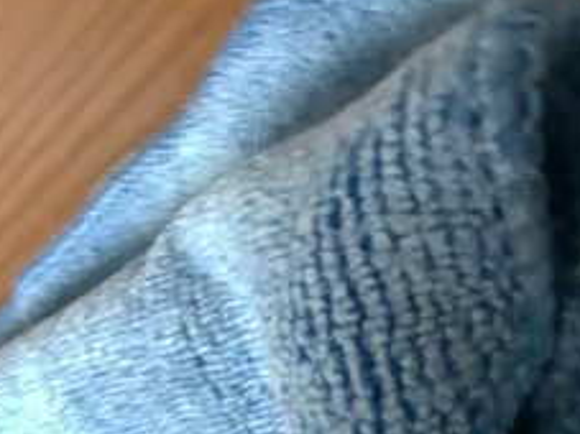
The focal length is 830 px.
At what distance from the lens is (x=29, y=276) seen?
0.177m

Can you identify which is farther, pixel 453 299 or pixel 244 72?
pixel 244 72

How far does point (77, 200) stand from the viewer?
17.2 cm

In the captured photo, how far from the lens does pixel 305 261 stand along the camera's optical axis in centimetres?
8.7

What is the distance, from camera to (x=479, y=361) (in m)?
0.077

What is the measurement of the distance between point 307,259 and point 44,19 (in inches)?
4.22

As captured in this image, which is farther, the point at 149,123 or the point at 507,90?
the point at 149,123

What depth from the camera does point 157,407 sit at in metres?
0.134

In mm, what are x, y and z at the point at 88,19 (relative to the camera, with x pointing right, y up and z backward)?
(-35, 35, -160)

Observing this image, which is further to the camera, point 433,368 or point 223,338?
point 223,338

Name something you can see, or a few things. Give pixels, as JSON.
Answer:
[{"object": "cloth", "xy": [251, 386]}]

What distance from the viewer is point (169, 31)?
0.464ft

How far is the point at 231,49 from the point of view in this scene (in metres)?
0.121

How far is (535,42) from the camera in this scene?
7.6cm

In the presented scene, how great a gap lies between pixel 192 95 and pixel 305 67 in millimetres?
32

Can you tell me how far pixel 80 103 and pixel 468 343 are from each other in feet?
0.359

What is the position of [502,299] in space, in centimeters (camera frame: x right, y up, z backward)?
(2.0, -0.8, -7.7)

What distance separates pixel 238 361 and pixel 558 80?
6.0 centimetres
